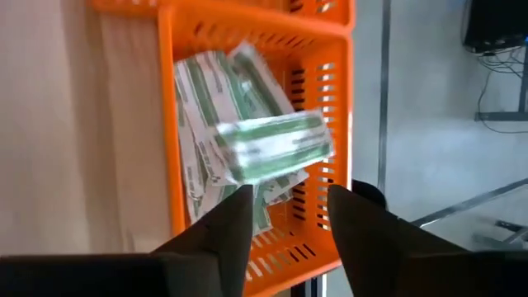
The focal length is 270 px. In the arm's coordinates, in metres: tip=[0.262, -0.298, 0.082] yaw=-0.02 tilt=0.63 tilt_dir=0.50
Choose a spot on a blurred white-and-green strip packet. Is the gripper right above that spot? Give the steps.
Blurred white-and-green strip packet: pixel (273, 144)
Spot straight below the gripper: (249, 180)
Error right in the picture: about 0.018 m
Error up in the picture: about 0.018 m
Picture right, in the arm's axes = (cos(yaw), sin(yaw)) = (cos(-0.02), sin(-0.02)) = (1.000, -0.020)
Picture up, in the arm's axes = (-sin(yaw), cos(yaw)) = (0.020, 1.000)
Move = error right * picture right + error up * picture up = 0.018 * (1.000, -0.020) + 0.018 * (0.020, 1.000) = (0.018, 0.018) m
Target = tip + move = (0.262, -0.298) + (0.018, 0.018) = (0.280, -0.280) m
Distance to move = sqrt(0.018^2 + 0.018^2) = 0.025 m
Lined up (within 0.02 m)? 0.025 >= 0.02, so no
